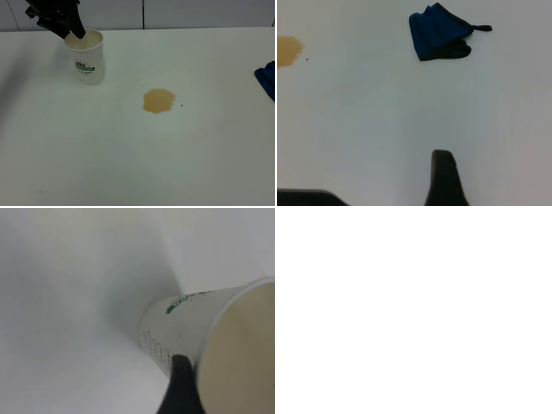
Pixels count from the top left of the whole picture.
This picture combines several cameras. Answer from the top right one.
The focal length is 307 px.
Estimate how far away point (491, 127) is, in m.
0.504
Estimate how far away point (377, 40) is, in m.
0.618
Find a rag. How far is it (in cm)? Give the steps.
Pixel: (438, 31)
Opposite edges: (411, 32), (491, 27)
Apparent span = √((491 - 411)² + (32 - 27)²) = 80 px
Physical span ≈ 16.1 cm
Depth = focal length × physical span / apparent span = 307 × 16.1 / 80 = 61.8 cm
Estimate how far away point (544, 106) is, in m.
0.520
